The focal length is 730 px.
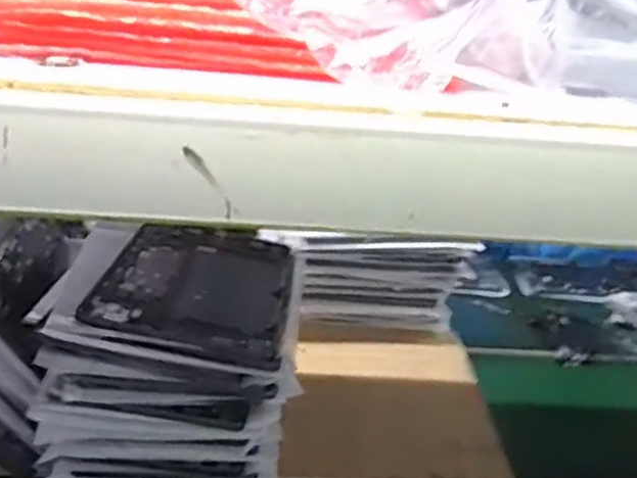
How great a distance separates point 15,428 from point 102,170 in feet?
1.473

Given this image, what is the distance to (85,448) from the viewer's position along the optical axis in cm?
64.3

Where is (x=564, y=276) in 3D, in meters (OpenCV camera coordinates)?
(0.455, 0.069, 1.342)

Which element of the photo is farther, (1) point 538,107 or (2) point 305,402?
(2) point 305,402

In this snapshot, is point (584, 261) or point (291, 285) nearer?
point (291, 285)

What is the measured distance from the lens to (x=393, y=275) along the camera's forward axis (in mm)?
1055

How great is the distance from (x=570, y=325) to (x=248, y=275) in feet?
1.906

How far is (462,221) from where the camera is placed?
13.22 inches

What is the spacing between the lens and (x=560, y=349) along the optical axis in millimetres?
1063

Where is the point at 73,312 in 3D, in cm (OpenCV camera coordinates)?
(-20.0, 5.9, 59.9)

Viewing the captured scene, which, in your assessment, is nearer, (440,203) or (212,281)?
(440,203)

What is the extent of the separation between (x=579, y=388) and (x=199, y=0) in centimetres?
82.3

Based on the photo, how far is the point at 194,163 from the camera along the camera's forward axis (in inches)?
12.67

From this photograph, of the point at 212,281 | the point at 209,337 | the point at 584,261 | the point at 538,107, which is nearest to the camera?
the point at 538,107

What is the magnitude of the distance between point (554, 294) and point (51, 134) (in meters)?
1.105

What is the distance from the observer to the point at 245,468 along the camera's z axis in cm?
66.1

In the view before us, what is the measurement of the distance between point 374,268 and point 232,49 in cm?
67.0

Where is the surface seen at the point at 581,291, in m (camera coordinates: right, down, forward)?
(0.465, 0.093, 1.286)

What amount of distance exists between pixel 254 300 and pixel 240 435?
12.2 cm

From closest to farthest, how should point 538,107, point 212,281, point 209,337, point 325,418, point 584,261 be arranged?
point 538,107 → point 209,337 → point 212,281 → point 325,418 → point 584,261

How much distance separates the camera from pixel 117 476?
0.668 metres

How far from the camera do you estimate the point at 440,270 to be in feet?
3.463

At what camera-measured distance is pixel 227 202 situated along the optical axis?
328mm
